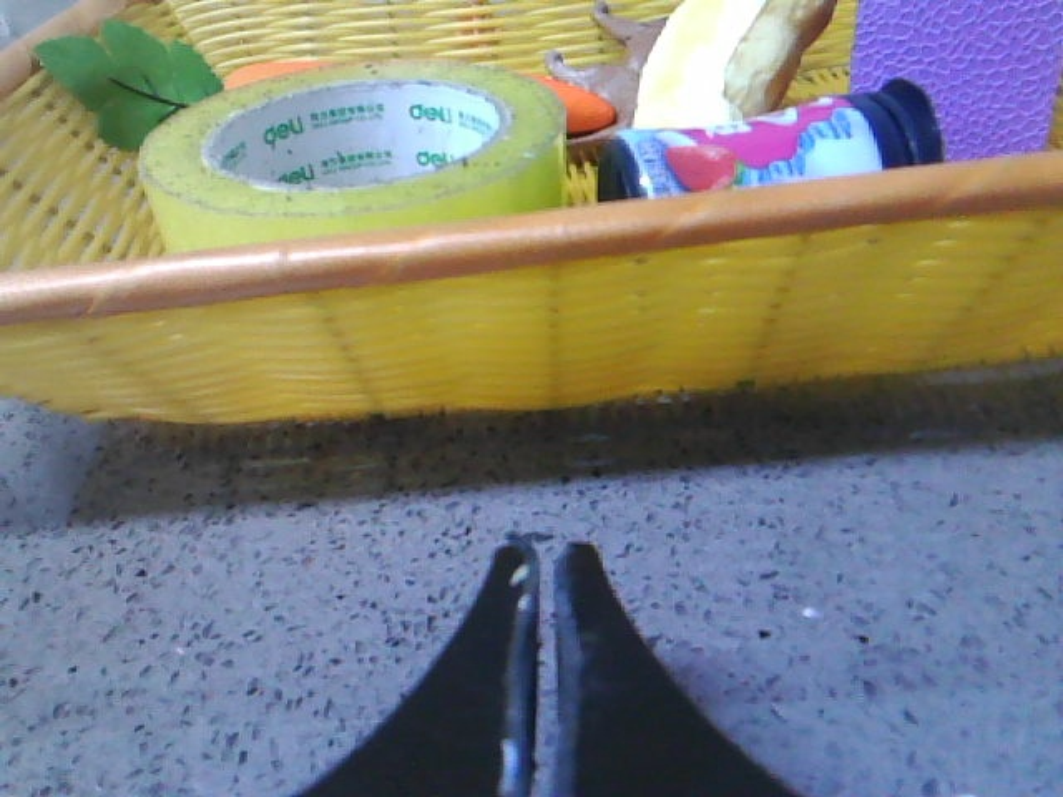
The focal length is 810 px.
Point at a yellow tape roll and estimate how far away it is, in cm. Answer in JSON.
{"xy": [349, 148], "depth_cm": 26.0}
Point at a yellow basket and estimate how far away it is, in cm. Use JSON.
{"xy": [906, 269], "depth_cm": 15.4}
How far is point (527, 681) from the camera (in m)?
0.08
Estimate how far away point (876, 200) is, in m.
0.14
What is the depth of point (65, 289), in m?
0.14
